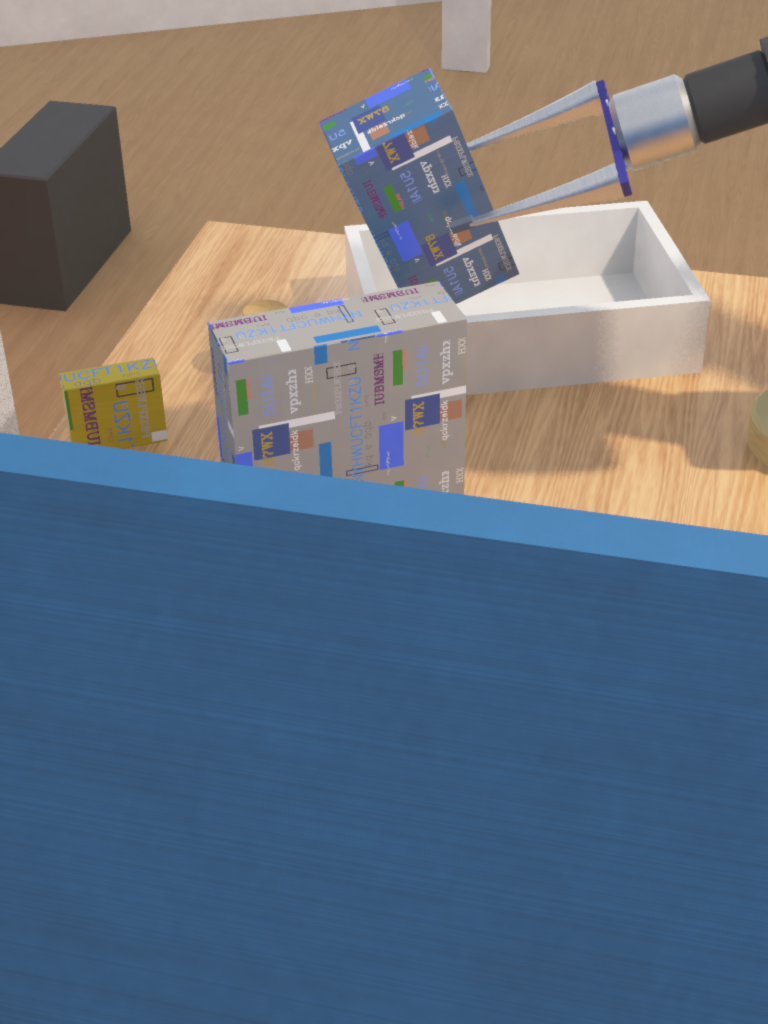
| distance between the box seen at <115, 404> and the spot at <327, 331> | 31 centimeters. |
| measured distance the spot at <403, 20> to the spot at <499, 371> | 328 centimeters. |
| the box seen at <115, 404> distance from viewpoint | 134 centimeters. |
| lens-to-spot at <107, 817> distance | 60 centimeters. |
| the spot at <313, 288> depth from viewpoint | 159 centimeters. |
